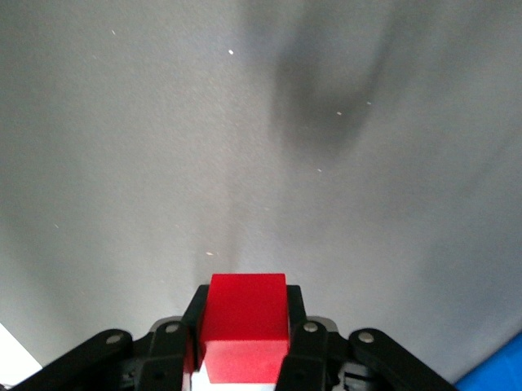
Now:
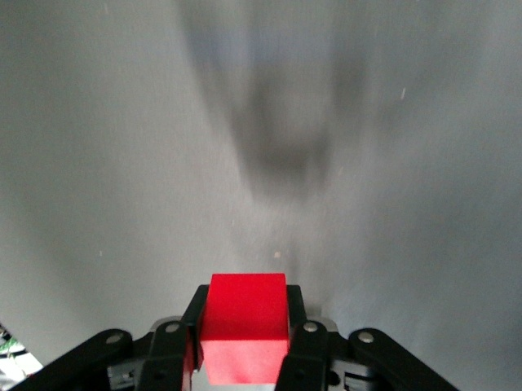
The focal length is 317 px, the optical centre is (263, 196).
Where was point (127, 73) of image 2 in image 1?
[103, 108]
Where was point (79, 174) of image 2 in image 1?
[45, 168]
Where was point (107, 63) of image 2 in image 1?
[86, 96]
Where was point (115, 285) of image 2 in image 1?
[64, 253]
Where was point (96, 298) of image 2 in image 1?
[45, 260]
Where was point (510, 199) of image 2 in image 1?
[379, 251]
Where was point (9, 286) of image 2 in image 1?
out of view
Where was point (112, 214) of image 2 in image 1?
[72, 202]
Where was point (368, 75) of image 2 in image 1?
[294, 155]
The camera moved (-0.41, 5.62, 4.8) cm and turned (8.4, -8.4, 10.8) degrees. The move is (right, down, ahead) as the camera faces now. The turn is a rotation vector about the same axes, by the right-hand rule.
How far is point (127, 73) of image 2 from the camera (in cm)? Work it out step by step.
In image 1: (103, 108)
Lens distortion: small
Corrected for the turn = (103, 108) rotated by (-8.4, 8.4, -10.8) degrees = (152, 185)
Shift in y = 185 - 73 = 112 px
Pixels from centre = 185 - 196 = -11 px
Depth = (focal length × move down - pixels from centre × move ahead) / shift = (317 × 5.62 - (-11) × 4.8) / 112 = (1781.54 - (-52.8)) / 112 = 1834.34 / 112 = 16.4 cm
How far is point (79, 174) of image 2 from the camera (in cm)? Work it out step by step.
In image 1: (45, 168)
Lens distortion: small
Corrected for the turn = (45, 168) rotated by (-8.4, 8.4, -10.8) degrees = (109, 249)
Shift in y = 249 - 174 = 75 px
Pixels from centre = 249 - 196 = 53 px
Depth = (focal length × move down - pixels from centre × move ahead) / shift = (317 × 5.62 - 53 × 4.8) / 75 = (1781.54 - 254.4) / 75 = 1527.14 / 75 = 20.4 cm
